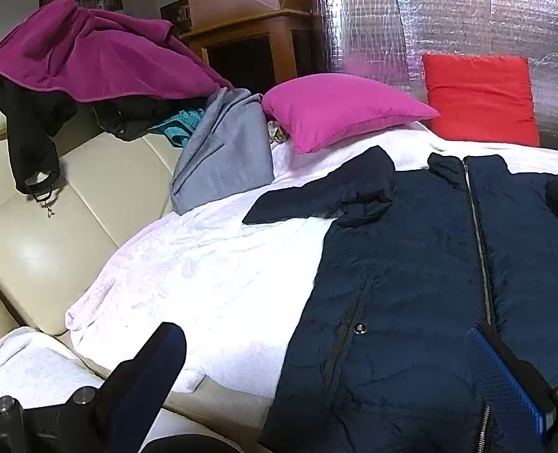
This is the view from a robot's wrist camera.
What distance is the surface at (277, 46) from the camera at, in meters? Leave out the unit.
1.017
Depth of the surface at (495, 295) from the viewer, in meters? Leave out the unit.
0.344
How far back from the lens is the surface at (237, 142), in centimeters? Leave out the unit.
83.3
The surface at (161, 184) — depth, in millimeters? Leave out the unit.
747
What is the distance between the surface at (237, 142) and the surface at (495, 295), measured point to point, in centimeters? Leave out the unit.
69.4
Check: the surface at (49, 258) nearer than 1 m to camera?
yes
